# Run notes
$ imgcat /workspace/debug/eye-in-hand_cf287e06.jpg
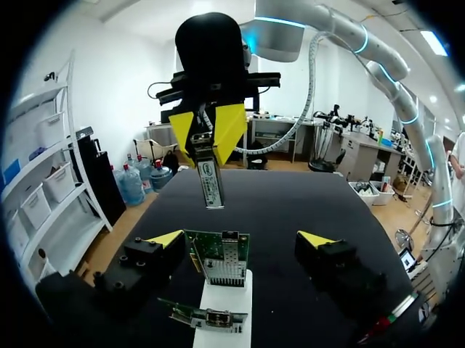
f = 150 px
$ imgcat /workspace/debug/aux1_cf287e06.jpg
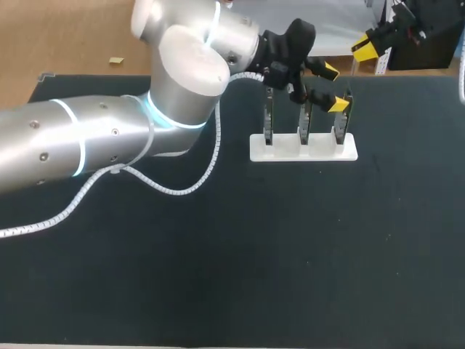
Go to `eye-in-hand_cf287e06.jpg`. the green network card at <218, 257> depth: 6.1 inches
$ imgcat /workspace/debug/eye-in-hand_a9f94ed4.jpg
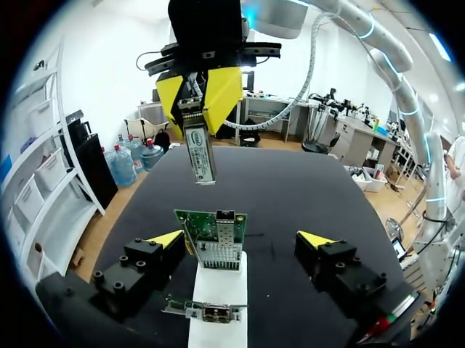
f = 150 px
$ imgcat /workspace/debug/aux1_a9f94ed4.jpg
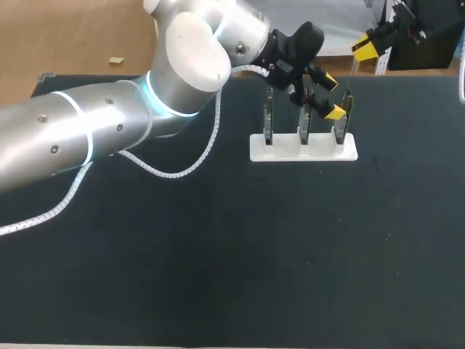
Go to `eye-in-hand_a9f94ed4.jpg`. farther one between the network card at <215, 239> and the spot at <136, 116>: the spot at <136, 116>
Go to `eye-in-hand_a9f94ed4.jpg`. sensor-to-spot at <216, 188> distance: 14.9 inches
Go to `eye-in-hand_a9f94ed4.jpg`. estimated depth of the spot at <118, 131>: 65.8 inches
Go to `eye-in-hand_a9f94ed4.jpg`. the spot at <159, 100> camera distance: 82.0 inches
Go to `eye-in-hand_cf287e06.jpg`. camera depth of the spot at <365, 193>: 53.3 inches
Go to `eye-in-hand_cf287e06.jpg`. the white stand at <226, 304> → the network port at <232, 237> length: 5.9 inches
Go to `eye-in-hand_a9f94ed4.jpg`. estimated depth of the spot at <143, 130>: 61.8 inches
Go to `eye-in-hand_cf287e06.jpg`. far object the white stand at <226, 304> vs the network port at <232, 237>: the white stand
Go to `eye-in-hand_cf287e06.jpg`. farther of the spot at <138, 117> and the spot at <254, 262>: the spot at <138, 117>
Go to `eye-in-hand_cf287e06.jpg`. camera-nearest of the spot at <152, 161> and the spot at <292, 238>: the spot at <292, 238>
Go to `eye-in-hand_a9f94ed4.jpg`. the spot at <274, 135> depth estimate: 111.4 inches
